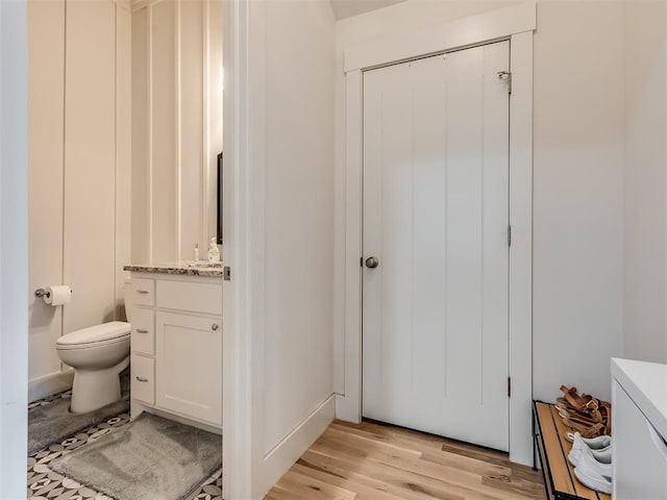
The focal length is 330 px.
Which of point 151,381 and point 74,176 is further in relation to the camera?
point 74,176

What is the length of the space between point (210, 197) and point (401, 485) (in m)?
2.09

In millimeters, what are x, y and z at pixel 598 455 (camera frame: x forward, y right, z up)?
(1112, 881, -684)

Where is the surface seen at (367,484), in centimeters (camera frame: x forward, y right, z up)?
(143, 14, -100)

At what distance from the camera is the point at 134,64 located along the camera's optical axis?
2.73 meters

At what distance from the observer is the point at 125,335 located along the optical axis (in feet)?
6.79

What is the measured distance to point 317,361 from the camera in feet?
5.98

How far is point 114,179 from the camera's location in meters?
2.65

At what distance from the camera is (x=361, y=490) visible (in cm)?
140

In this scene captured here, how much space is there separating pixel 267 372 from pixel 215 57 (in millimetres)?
2256

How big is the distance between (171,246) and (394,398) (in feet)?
6.34

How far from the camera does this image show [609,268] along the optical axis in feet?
4.74

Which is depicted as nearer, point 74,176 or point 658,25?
point 658,25

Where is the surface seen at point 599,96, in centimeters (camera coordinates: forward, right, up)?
(146, 116, 67)

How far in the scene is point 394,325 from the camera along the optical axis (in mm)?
1884

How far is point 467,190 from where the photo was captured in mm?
1701

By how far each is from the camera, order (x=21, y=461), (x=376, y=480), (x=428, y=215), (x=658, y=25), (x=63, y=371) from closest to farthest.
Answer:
(x=21, y=461)
(x=658, y=25)
(x=376, y=480)
(x=428, y=215)
(x=63, y=371)

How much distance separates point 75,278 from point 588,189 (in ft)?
10.3

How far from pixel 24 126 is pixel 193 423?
5.84 ft

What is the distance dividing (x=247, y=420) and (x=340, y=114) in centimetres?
168

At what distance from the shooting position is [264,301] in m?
1.38

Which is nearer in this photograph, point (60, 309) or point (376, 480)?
point (376, 480)

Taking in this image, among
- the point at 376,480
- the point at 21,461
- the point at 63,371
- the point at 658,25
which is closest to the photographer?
the point at 21,461
